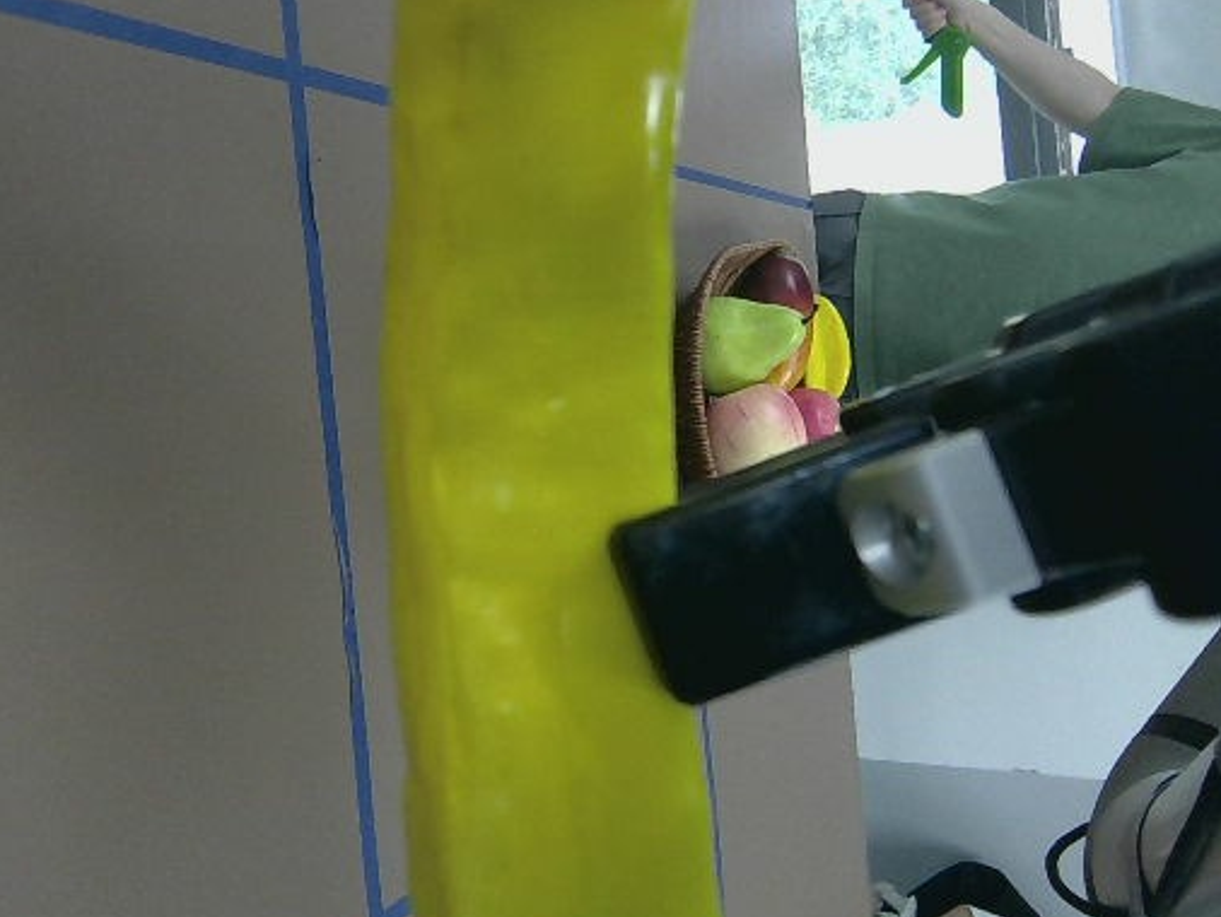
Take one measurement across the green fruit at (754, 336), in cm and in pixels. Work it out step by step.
Real size ≈ 5.9 cm
Edge pixels: (754, 302), (754, 382)
Apparent size = 382 - 302 = 80 px
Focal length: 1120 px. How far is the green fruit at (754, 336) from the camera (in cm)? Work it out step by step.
Distance = focal length · real size / apparent size = 1120 · 5.9 / 80 = 82.6 cm
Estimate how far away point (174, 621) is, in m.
0.43
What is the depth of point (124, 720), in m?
0.41
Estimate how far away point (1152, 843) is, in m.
0.44
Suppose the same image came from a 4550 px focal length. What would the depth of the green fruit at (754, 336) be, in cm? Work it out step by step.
Distance = focal length · real size / apparent size = 4550 · 5.9 / 80 = 335.6 cm
